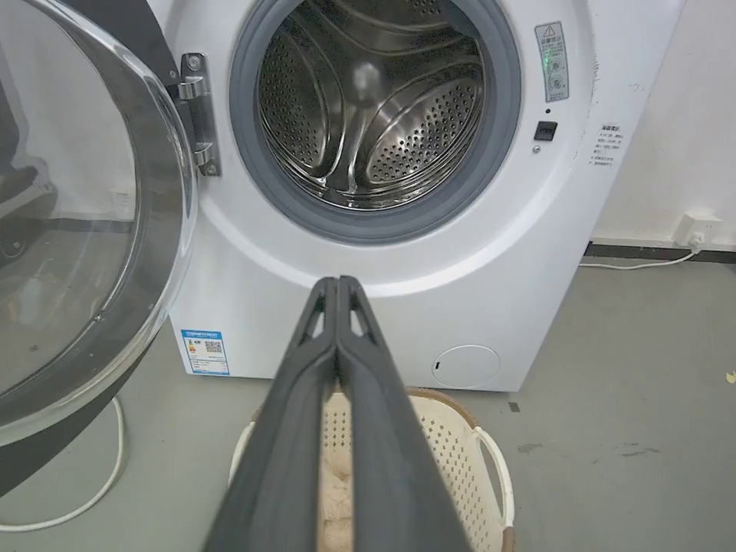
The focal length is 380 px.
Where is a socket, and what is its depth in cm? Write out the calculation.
Location: (699, 223)
Opposite edges: (689, 246), (706, 211)
Size in pixels = sqrt((706 - 689)^2 + (246 - 211)^2) = 39 px
Real size: about 10.8 cm
Depth = focal length * real size / size in pixels = 380 * 10.8 / 39 = 105.2 cm
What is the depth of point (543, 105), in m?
0.42
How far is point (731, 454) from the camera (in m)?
0.60
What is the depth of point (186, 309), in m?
0.59
